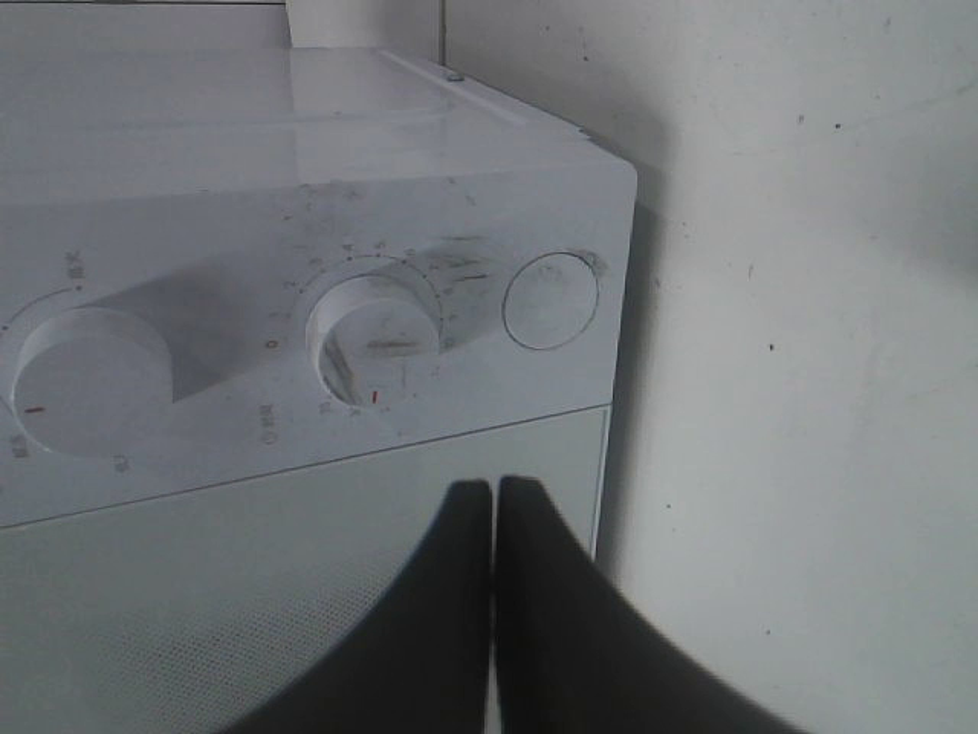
* **width of the power knob at [372, 332] in scene:** 3.8 centimetres
* **closest between the power knob at [372, 332] and the round button at [552, 297]:** The power knob
